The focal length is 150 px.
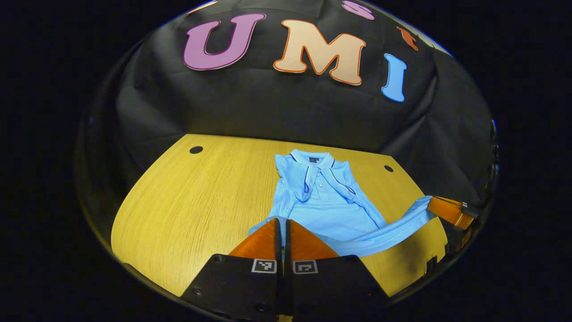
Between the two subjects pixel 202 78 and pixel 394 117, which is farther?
pixel 394 117

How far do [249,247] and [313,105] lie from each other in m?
0.51

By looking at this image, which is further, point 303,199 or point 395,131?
point 395,131

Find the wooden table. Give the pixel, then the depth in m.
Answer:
[201, 192], 0.309 m

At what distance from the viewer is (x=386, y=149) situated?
0.63 m

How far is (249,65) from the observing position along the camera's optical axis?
0.35 metres

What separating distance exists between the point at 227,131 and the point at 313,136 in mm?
353

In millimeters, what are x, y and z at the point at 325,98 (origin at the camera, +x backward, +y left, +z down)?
(-454, -141, -268)

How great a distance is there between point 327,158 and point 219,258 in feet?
1.56

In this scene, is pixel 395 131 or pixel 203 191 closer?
pixel 203 191

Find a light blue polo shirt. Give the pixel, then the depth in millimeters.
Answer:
(328,203), 335 millimeters

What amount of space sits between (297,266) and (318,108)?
20.88 inches

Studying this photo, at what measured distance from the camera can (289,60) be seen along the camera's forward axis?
1.152 ft

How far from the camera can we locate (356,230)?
269 mm

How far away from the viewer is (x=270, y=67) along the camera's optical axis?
368mm

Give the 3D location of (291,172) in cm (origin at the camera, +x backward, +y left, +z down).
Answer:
(-40.7, -1.6, 2.9)

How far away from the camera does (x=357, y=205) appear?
334 millimetres

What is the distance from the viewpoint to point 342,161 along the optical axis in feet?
1.72

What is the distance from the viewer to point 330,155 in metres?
0.51
